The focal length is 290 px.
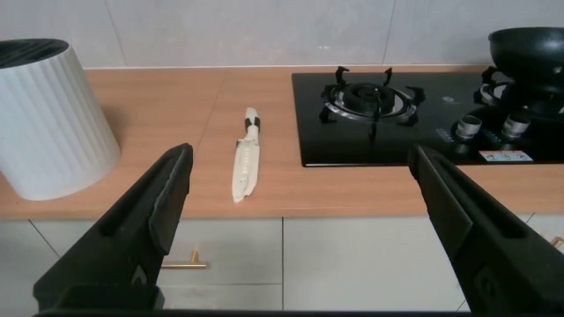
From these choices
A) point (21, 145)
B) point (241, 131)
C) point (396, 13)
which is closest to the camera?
point (21, 145)

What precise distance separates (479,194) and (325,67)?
809 millimetres

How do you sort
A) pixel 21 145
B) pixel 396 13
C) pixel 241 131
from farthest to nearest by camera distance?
1. pixel 396 13
2. pixel 241 131
3. pixel 21 145

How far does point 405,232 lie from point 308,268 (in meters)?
0.19

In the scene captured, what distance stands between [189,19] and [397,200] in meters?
0.72

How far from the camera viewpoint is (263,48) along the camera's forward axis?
0.85 metres

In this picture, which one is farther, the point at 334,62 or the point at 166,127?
the point at 334,62

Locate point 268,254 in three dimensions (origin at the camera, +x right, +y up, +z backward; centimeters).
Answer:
(-2.1, -17.6, -51.8)

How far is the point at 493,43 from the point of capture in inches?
24.04

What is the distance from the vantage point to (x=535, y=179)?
18.16 inches

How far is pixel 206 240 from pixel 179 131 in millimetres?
206

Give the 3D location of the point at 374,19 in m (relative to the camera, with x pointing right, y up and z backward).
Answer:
(0.269, 0.390, -0.806)

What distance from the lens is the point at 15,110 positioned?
353 mm

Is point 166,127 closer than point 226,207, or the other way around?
point 226,207

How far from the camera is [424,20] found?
811 millimetres

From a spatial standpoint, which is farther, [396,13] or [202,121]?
[396,13]

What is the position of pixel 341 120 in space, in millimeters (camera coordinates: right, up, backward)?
(120, 73, -559)

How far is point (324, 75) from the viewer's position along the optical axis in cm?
71.4

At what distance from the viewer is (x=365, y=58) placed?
0.88 meters

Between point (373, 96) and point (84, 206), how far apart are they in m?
0.57

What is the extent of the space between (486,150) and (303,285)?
434 millimetres

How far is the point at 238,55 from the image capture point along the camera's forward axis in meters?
0.86

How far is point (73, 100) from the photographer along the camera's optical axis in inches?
15.80
